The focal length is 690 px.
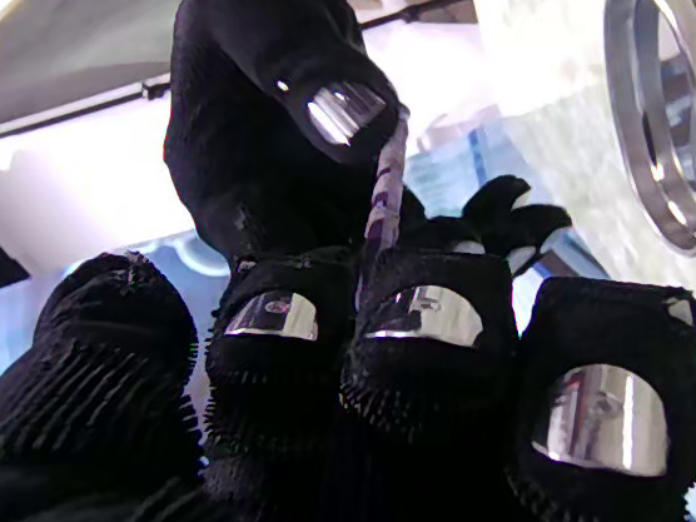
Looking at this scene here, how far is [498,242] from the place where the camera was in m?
0.20

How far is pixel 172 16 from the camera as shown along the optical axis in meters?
1.70

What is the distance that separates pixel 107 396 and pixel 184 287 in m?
1.02

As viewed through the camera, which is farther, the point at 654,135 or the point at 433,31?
the point at 433,31

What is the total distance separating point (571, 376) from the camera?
7.5cm

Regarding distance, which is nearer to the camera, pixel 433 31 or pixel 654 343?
pixel 654 343

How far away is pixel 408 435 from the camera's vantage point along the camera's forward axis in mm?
80

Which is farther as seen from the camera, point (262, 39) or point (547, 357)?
point (262, 39)

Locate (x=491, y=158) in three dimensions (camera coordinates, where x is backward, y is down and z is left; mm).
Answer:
(-1089, -164, -232)

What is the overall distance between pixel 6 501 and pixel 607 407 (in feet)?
0.21

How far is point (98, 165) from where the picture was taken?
264.8 centimetres

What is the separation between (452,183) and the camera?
3.572ft

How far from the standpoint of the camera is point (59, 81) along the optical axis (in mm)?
1513

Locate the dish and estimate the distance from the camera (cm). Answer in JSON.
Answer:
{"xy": [667, 113], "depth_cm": 45.0}

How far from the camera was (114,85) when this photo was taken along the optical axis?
1441 mm

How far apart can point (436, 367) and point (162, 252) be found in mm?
1117

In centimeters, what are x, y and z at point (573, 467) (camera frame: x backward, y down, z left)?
(-6.9, 2.2, -2.4)

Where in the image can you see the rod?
[384, 188]

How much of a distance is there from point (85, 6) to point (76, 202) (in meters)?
1.04
